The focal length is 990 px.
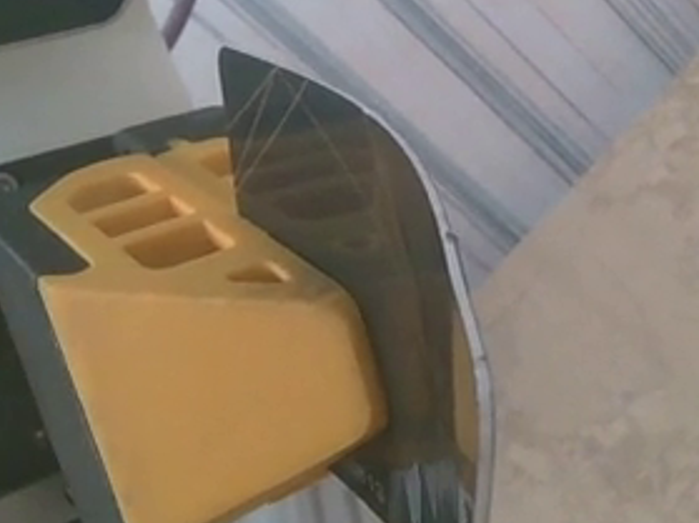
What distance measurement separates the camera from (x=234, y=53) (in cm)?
11.6

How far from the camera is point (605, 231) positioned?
2.050 ft

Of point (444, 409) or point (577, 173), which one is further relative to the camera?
point (577, 173)

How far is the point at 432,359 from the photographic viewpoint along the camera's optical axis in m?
0.095

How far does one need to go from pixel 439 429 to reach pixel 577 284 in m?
0.535

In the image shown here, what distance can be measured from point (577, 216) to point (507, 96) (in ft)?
0.397

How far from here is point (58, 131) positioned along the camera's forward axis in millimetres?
172

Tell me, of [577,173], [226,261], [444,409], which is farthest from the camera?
[577,173]

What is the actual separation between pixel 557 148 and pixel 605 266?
0.176 m

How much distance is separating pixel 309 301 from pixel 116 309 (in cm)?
2.2

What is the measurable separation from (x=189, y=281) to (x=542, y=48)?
649mm

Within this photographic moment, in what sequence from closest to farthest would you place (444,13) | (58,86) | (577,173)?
(58,86)
(444,13)
(577,173)

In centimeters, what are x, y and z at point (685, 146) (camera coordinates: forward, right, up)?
(61.0, 21.5, 7.4)

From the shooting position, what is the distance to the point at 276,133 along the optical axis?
0.112 m

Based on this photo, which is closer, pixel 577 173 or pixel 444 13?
pixel 444 13

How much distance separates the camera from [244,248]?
0.119 metres

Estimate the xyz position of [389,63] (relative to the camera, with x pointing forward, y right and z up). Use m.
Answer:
(0.711, 0.030, 0.143)

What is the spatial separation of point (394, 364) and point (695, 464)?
377 mm

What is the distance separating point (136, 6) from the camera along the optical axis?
0.572 feet

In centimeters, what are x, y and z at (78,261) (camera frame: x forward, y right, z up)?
(12.2, -3.2, 0.0)

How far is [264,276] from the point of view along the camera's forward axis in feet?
0.378

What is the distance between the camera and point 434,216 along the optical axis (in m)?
0.088
